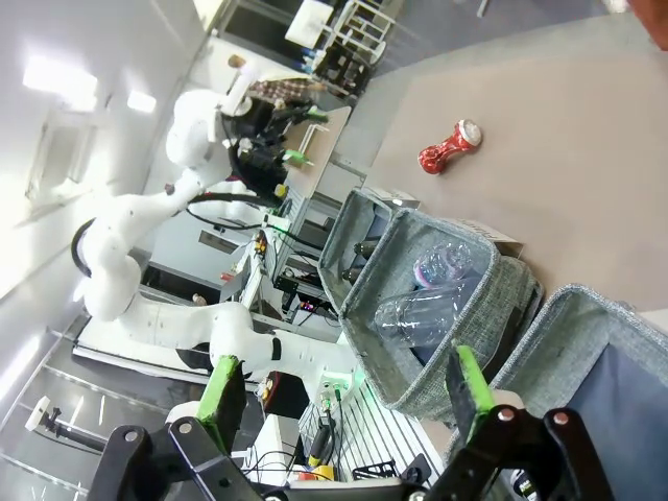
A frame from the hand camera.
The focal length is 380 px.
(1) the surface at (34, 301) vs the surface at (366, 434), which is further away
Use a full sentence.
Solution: Given the surface at (34, 301) and the surface at (366, 434), the farther one from the lens is the surface at (34, 301).
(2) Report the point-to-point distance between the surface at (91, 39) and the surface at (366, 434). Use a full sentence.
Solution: Between the surface at (91, 39) and the surface at (366, 434), the distance is 3.15 m.
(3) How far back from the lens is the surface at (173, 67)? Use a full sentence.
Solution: From the look of it, the surface at (173, 67) is 4.11 m from the camera.
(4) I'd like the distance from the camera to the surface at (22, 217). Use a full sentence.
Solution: From the look of it, the surface at (22, 217) is 2.11 m from the camera.
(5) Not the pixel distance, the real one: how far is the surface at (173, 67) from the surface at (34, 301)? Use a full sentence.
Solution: The distance from the surface at (173, 67) to the surface at (34, 301) is 3.25 m.
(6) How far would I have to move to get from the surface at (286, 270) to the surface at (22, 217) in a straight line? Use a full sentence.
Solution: The 3D distance between the surface at (286, 270) and the surface at (22, 217) comes to 2.05 m.
